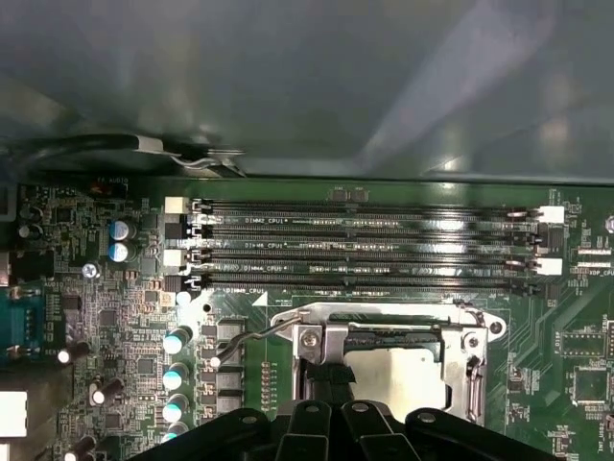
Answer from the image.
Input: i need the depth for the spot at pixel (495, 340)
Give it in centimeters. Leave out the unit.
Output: 16.9
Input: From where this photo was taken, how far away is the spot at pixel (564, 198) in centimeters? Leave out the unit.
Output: 16.8
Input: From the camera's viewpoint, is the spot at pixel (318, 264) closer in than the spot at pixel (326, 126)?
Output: no
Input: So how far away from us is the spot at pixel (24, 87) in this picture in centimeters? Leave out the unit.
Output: 7.8
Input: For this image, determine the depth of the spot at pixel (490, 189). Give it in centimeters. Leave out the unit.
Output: 16.5
